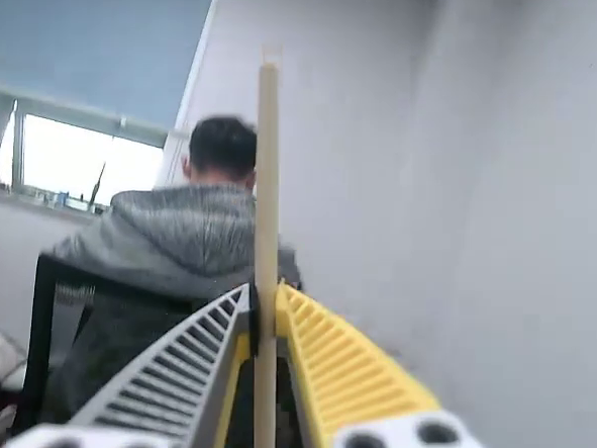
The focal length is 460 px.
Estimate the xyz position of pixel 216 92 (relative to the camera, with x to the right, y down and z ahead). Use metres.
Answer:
(-0.353, -0.567, 1.960)

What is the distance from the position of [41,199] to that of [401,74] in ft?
5.375

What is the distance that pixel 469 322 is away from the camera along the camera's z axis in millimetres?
1434

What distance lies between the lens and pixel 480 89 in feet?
5.640

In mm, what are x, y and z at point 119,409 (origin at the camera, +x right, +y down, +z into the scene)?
(-32, 33, 82)

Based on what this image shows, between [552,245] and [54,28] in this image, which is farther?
[54,28]

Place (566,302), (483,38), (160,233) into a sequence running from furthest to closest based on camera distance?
(483,38) > (566,302) > (160,233)

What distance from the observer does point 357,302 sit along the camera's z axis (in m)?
1.802

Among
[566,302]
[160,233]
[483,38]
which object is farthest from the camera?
[483,38]

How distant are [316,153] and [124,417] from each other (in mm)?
1876

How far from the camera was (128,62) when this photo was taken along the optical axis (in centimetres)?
196.0

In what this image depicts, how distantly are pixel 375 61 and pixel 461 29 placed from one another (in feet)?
1.195

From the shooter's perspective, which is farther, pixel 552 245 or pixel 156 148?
pixel 156 148

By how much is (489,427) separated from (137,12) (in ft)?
6.675

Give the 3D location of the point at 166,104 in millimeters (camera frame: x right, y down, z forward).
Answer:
(-572, -515, 1960)

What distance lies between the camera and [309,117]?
76.63 inches

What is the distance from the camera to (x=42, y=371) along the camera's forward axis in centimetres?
73.8

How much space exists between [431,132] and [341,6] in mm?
736

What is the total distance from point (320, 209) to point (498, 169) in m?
0.689

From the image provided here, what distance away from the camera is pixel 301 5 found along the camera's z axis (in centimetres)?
200.2

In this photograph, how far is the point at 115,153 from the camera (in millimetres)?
1985

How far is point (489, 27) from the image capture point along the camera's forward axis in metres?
1.748

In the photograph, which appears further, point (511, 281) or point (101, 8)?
point (101, 8)
